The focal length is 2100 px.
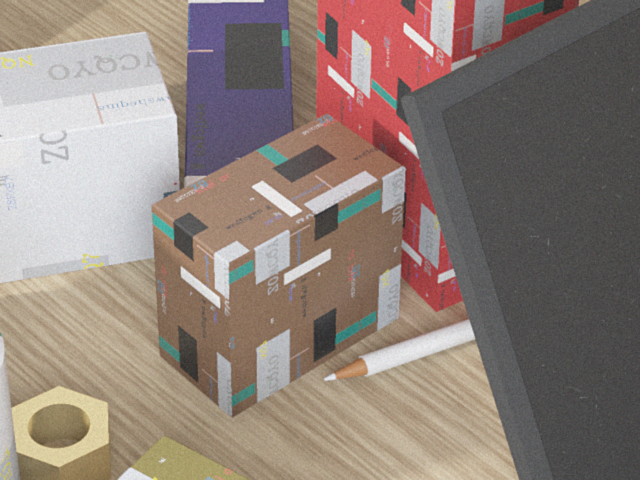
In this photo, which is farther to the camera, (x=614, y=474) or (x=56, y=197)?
(x=56, y=197)

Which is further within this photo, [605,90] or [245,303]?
[245,303]

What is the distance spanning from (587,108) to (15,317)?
0.928ft

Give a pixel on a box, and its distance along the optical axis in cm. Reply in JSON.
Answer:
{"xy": [278, 262], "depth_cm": 82.5}

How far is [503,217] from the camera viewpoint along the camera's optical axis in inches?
29.04

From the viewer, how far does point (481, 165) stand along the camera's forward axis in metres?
0.730

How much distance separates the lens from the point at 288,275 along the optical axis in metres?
0.834

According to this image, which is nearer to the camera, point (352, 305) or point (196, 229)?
point (196, 229)

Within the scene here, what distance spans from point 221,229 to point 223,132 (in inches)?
5.05

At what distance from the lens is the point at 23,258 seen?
0.914 m

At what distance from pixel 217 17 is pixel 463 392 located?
0.243 metres

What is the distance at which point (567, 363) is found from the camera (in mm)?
760

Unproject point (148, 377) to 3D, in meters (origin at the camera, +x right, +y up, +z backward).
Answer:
(-0.072, -0.057, -0.877)

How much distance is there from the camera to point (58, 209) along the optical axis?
90.2 cm

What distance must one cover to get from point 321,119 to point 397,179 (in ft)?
0.150

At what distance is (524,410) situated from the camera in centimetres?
75.1

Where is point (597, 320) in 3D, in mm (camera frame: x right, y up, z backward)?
(101, -29, -767)

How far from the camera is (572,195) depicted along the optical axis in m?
0.755
